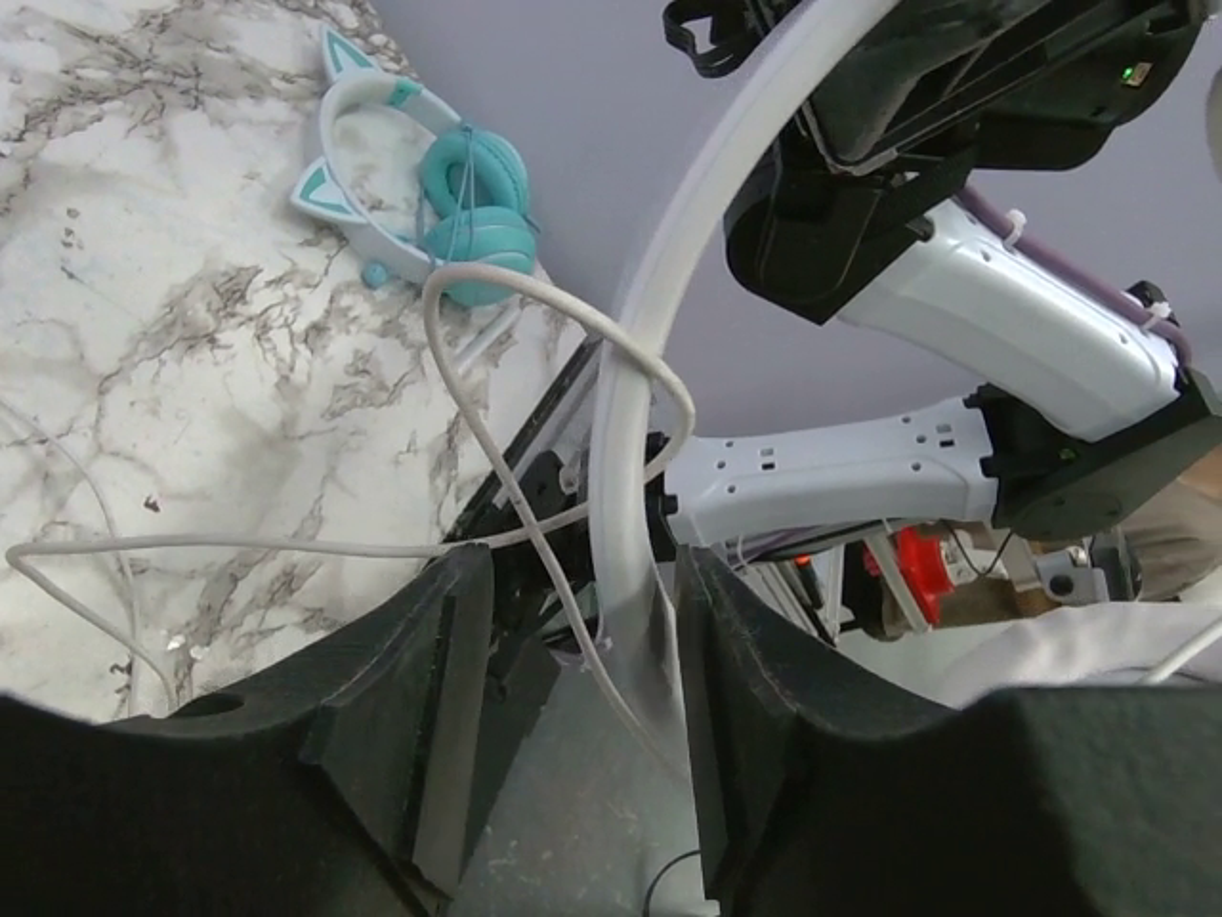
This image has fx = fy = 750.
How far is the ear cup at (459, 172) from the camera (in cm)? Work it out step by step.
Physical size ~ 8.8 cm
Endpoints: (419, 173), (525, 171)
Apparent size = sqrt((525 - 419)**2 + (173 - 171)**2) = 106 px
Depth = focal length * physical size / apparent size = 750 * 8.8 / 106 = 62.3 cm
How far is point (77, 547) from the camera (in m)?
0.332
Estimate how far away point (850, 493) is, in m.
0.445
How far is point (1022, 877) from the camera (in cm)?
3.0
